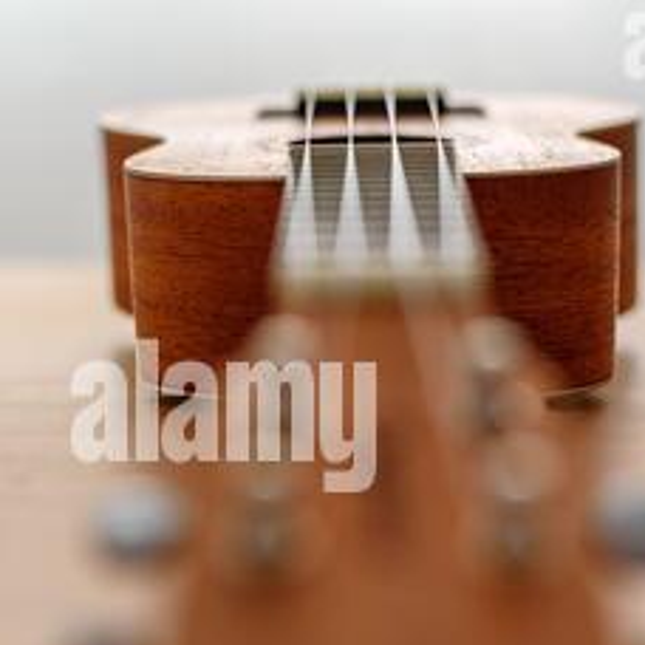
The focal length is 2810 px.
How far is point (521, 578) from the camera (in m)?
0.52
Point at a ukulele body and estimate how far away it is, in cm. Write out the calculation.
Position in the image: (239, 202)
Endpoints: (114, 219), (635, 219)
Size in pixels = 635 - 114 = 521 px
Real size ≈ 17.4 cm
Distance = focal length × real size / size in pixels = 2810 × 17.4 / 521 = 93.8 cm
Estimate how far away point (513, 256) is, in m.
0.91
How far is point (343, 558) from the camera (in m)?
0.53
